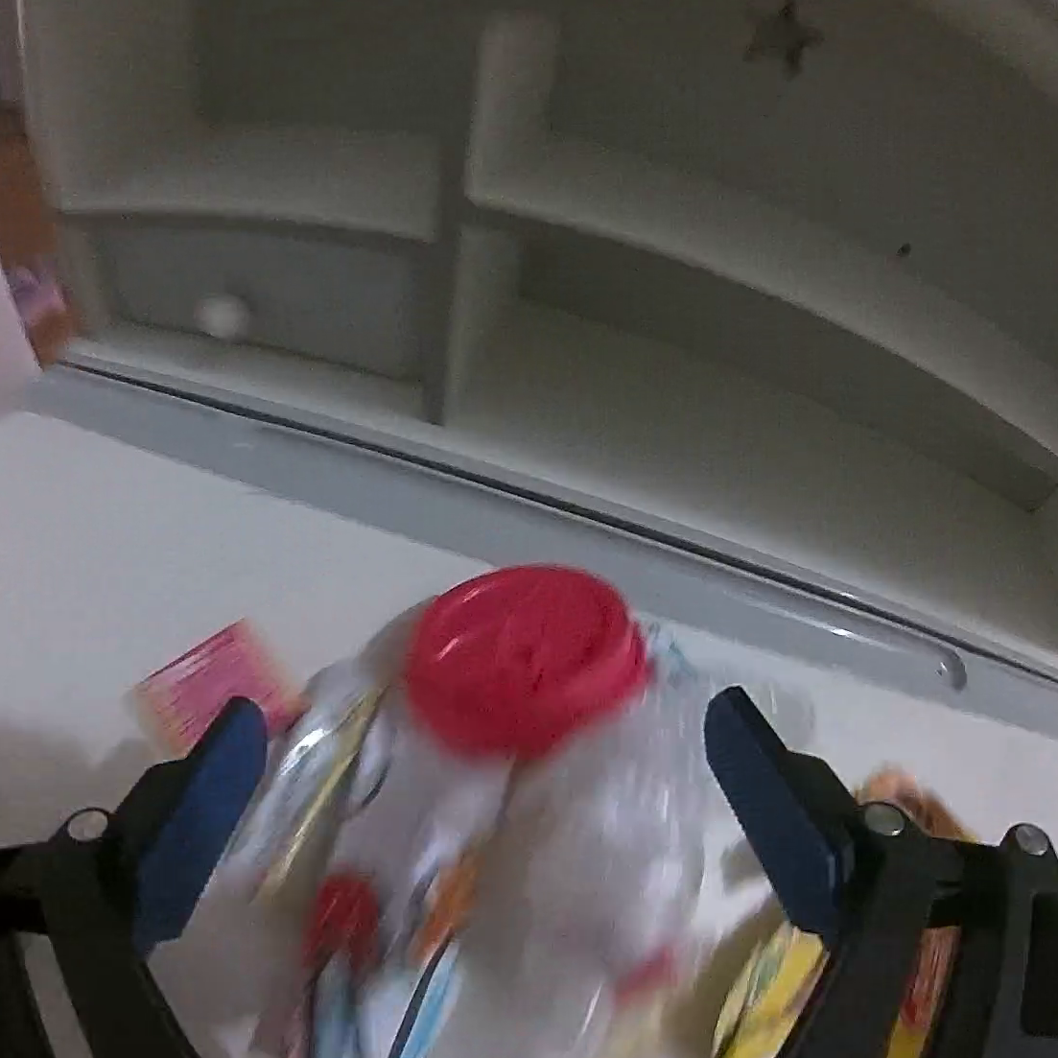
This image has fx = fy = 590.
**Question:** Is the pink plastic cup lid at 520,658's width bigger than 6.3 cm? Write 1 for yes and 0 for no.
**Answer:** 1

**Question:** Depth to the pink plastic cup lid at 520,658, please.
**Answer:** Estimated at 7.7 in.

